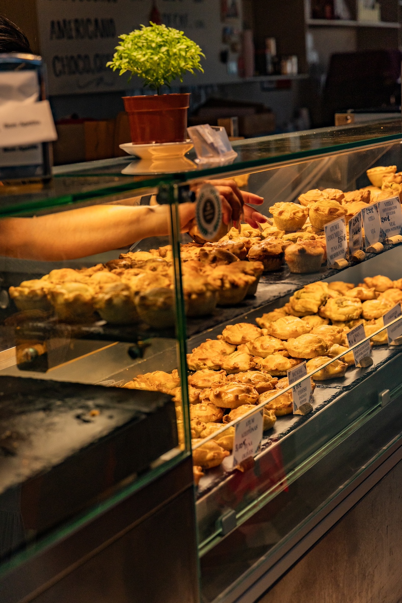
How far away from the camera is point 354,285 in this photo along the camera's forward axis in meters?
2.52

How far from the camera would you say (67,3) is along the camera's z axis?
12.2ft

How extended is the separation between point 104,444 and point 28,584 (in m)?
0.23

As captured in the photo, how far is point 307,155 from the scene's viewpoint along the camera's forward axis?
53.8 inches

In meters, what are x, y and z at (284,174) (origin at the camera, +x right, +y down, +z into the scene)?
(0.23, -0.35, 1.74)

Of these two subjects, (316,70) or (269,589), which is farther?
(316,70)

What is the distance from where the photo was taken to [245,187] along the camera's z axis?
4.48 feet

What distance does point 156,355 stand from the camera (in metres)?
1.10

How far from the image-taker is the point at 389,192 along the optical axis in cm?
202

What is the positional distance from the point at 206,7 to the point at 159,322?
4259 millimetres

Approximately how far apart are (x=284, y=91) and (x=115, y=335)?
4.94 m

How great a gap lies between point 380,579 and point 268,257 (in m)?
1.03

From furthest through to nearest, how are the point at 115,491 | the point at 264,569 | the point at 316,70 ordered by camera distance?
the point at 316,70
the point at 264,569
the point at 115,491

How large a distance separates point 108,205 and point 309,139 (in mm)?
745

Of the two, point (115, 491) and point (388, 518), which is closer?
point (115, 491)

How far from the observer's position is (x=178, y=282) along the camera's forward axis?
42.0 inches

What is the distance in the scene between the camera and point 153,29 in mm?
1259

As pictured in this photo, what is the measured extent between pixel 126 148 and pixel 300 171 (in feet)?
1.86

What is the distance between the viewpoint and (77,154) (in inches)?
140

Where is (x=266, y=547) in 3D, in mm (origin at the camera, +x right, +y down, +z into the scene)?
(144, 539, 1370)

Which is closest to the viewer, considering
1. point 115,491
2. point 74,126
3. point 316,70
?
point 115,491

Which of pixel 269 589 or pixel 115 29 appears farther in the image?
pixel 115 29

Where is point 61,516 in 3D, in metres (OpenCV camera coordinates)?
(-0.22, 0.33, 0.97)
